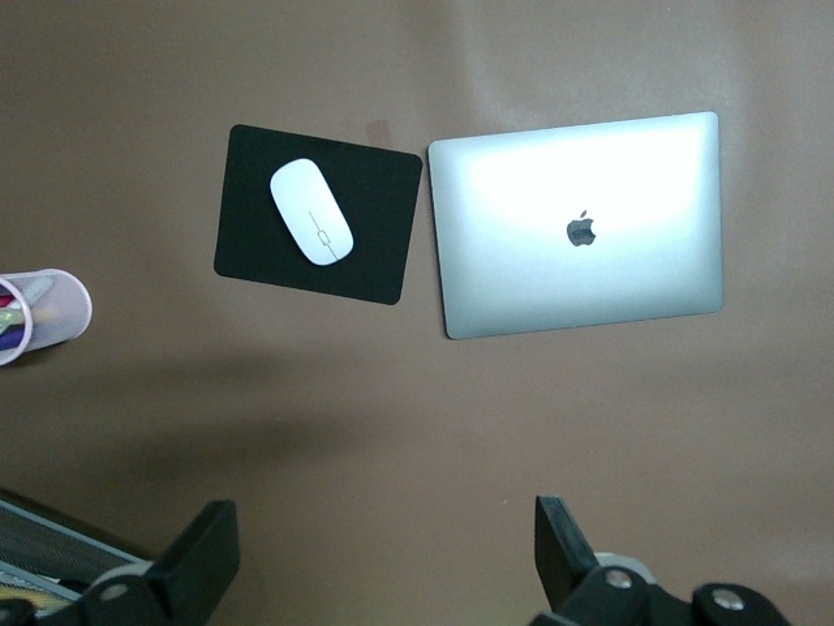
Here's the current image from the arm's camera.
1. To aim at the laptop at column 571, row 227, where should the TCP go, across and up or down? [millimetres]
I'd say 169 millimeters right and 126 millimeters up.
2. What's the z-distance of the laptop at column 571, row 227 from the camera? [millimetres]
I'd say 536 millimeters.
